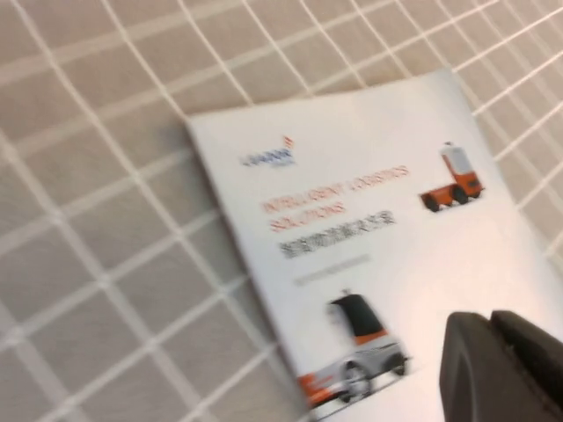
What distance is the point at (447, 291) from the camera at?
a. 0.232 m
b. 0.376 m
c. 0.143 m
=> b. 0.376 m
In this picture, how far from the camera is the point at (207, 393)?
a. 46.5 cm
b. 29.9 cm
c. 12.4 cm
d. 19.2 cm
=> b. 29.9 cm
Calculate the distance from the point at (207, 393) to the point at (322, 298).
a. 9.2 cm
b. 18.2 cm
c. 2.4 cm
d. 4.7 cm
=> a. 9.2 cm
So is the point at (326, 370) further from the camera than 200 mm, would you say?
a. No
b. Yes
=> b. Yes
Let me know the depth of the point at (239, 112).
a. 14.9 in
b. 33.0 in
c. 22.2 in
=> a. 14.9 in
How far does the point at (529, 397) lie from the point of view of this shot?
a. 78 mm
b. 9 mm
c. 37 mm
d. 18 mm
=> a. 78 mm
